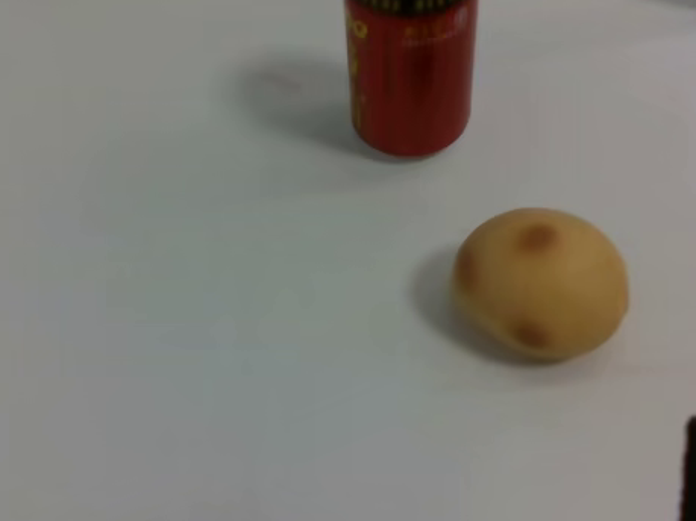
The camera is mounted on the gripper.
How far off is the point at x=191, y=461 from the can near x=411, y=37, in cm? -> That's roughly 21.4 cm.
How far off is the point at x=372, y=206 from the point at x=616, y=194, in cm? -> That's roughly 12.4 cm.
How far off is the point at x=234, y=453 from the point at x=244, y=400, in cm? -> That's roughly 2.6 cm.
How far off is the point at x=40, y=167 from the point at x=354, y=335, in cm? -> That's roughly 20.1 cm.
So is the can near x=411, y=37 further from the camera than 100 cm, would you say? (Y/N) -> N
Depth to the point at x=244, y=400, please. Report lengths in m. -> I'd say 0.401 m.
